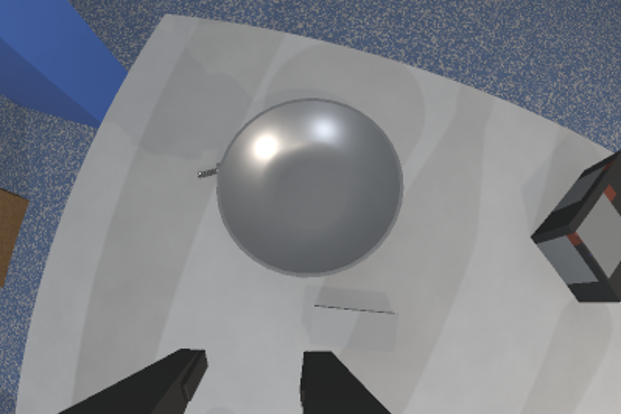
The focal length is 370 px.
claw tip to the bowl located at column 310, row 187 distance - 223 mm
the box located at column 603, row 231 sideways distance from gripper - Right by 260 mm
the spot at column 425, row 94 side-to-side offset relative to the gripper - Right by 124 mm
